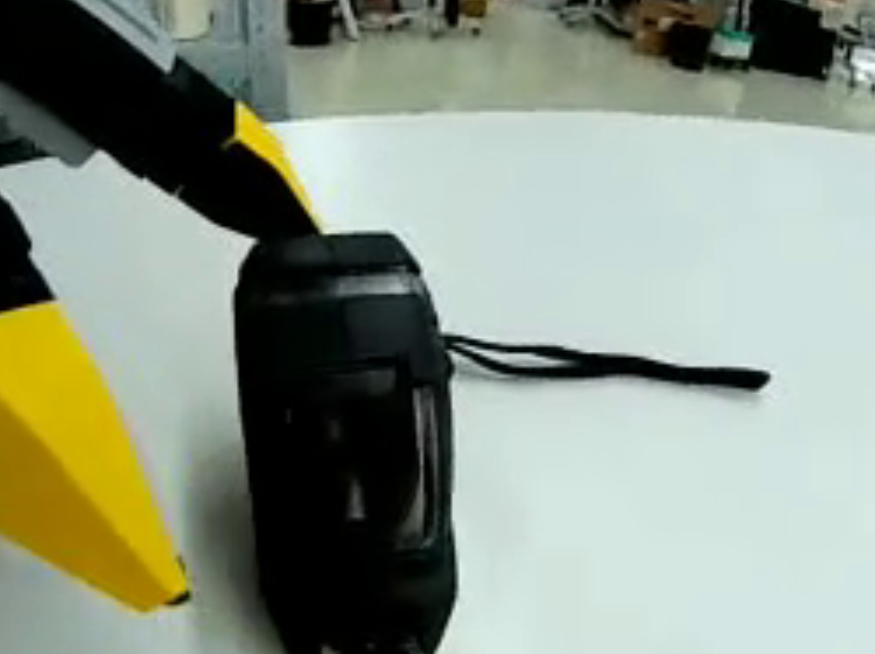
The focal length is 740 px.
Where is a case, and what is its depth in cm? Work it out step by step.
Location: (341, 459)
Edges: (250, 483), (453, 470)
Apparent size = sqrt((453 - 250)^2 + (483 - 470)^2) = 203 px
Real size ≈ 4.3 cm
Distance from the camera = focal length * real size / apparent size = 740 * 4.3 / 203 = 15.7 cm
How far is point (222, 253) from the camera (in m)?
0.340
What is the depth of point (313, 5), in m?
3.956
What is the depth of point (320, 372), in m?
0.142
